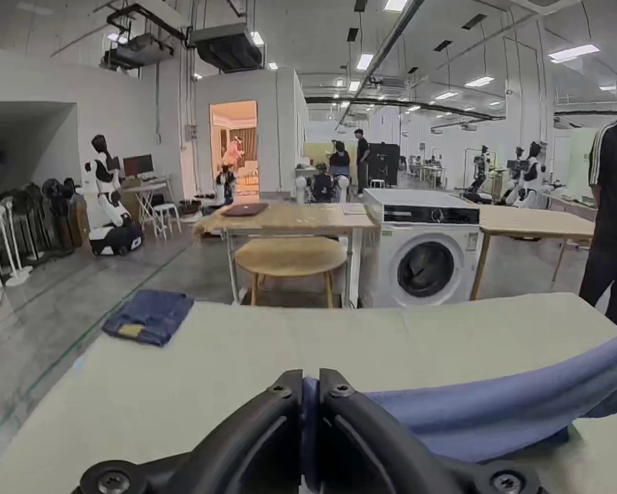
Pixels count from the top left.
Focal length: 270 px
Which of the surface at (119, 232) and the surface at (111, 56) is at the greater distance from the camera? The surface at (111, 56).
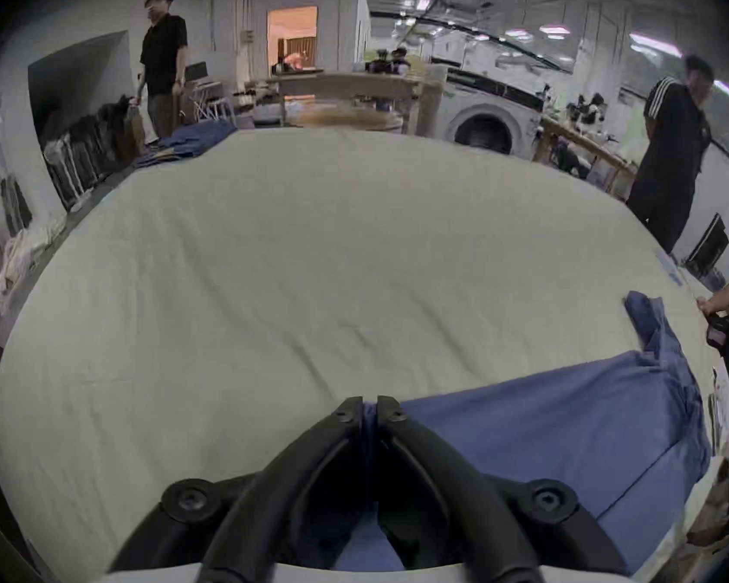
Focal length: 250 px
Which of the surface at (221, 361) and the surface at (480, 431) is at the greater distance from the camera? The surface at (221, 361).
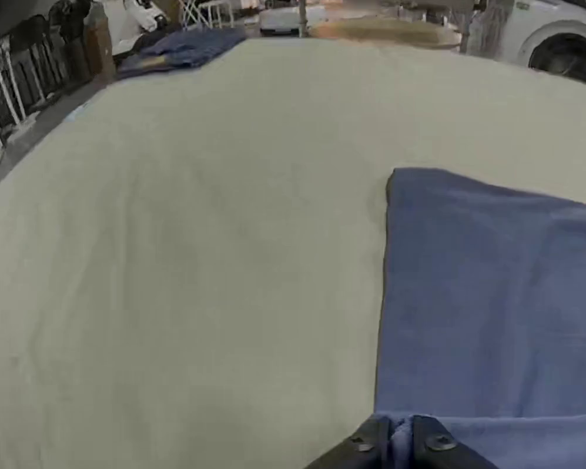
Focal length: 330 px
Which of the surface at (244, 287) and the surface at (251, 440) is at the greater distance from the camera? The surface at (244, 287).
